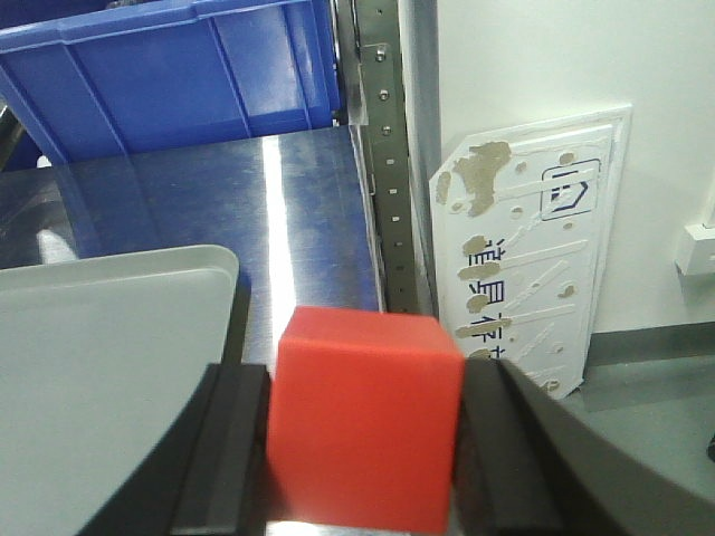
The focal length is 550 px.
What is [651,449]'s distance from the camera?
1136 mm

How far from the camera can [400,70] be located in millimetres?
699

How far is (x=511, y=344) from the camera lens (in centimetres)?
110.3

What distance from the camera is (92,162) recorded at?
1.881 ft

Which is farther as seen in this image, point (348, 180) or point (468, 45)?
point (468, 45)

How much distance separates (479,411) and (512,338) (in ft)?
3.438

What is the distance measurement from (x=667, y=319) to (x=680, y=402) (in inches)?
7.59

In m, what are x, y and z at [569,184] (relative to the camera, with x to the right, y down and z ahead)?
(0.345, -0.108, 0.902)

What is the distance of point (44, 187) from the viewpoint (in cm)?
55.1

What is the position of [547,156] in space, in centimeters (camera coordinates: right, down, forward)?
(29.8, -14.7, 86.6)

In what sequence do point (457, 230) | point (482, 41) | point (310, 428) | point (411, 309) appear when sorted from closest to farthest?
point (310, 428), point (482, 41), point (457, 230), point (411, 309)

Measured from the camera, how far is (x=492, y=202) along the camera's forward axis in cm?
89.7

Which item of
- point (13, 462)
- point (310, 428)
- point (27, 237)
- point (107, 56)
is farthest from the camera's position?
point (107, 56)

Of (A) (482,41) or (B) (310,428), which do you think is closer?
(B) (310,428)

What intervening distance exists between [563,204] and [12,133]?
0.816 m

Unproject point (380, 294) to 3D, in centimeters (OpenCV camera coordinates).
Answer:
(1.6, 3.1, 39.1)

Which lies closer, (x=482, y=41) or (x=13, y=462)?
(x=13, y=462)

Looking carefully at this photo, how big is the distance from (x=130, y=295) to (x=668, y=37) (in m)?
0.784

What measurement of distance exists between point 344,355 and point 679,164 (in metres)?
0.996

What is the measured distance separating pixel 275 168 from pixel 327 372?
0.451 m

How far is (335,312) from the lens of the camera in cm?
11.7

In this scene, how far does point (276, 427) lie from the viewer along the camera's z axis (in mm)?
94

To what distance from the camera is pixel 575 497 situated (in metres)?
0.072
